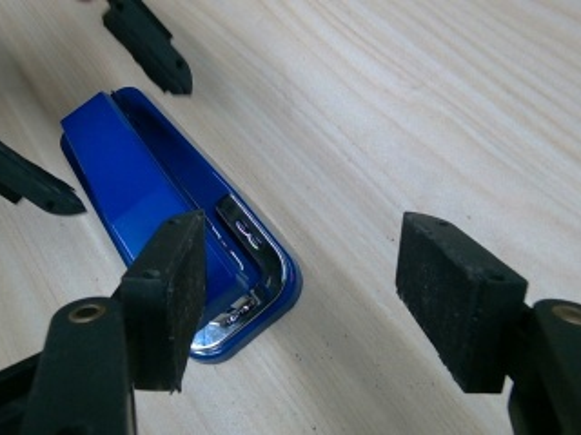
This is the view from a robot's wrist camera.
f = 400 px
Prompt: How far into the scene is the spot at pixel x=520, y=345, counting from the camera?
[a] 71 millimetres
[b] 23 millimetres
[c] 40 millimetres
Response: a

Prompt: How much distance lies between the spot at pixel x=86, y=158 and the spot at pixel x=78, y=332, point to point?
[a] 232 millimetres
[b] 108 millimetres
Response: b

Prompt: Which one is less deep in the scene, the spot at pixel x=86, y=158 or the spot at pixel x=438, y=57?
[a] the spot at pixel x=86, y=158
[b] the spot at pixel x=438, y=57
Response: a

